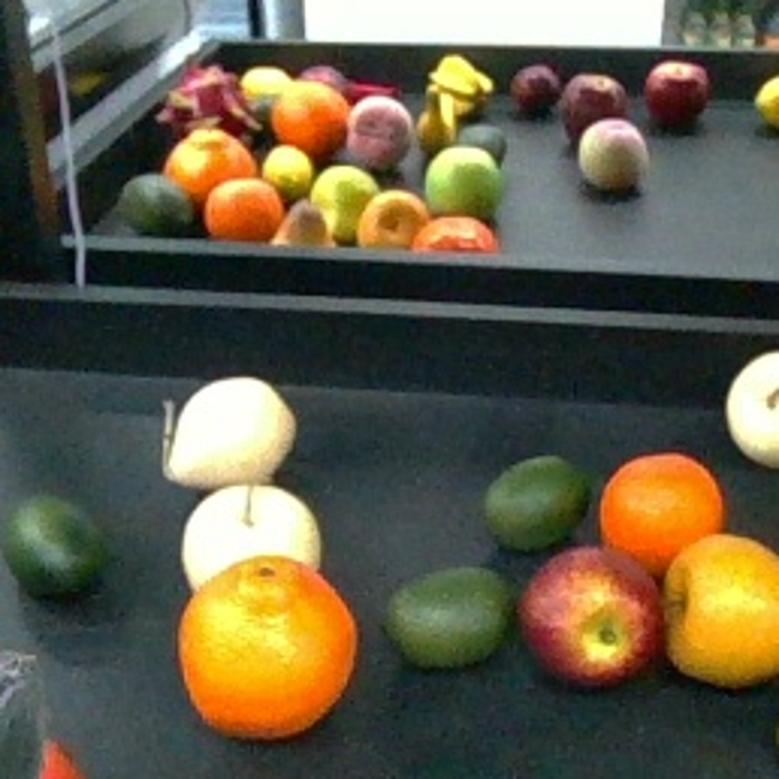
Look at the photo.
(1) If the robot was trying to centre the red apple at <590, 605>, did its aim overshoot to the left?
Solution: Yes
(2) Which half of a mirrored copy of this photo contains the red apple at <590, 605>, left or right?
Solution: Left
